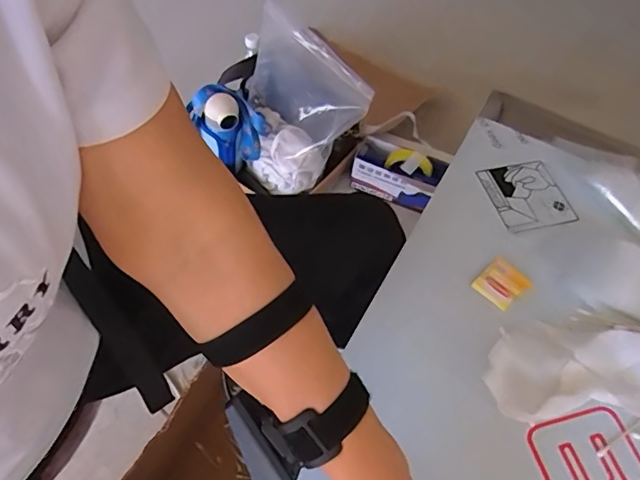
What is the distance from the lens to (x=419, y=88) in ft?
4.29

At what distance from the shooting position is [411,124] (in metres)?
1.19

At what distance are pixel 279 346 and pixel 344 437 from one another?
0.238ft

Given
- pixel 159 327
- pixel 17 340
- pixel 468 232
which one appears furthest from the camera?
pixel 468 232

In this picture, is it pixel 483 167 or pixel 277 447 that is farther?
pixel 483 167

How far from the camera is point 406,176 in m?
1.04

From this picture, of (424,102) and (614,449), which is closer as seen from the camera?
(614,449)

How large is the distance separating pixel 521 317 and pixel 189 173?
369 millimetres

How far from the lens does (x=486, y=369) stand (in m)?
0.44

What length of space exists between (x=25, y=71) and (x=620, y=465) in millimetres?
508

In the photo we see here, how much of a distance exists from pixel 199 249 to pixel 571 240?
0.43 meters

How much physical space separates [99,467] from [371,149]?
78.2cm

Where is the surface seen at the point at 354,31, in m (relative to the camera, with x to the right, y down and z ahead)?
(0.101, -0.605, 1.450)

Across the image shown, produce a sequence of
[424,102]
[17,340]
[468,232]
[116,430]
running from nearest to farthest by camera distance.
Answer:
[17,340] < [468,232] < [116,430] < [424,102]

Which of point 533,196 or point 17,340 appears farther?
point 533,196

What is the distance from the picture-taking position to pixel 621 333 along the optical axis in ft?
1.50

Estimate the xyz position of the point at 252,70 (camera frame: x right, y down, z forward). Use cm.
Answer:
(-14.5, -36.5, 107.5)

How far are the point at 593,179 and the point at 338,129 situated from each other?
52.3 centimetres

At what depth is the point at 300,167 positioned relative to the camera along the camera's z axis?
103.6 centimetres

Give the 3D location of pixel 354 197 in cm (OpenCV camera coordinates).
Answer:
(3.8, -4.7, 54.8)

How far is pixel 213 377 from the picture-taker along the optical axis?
2.808 feet

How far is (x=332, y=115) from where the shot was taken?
989 millimetres

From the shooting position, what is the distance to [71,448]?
1.462 feet
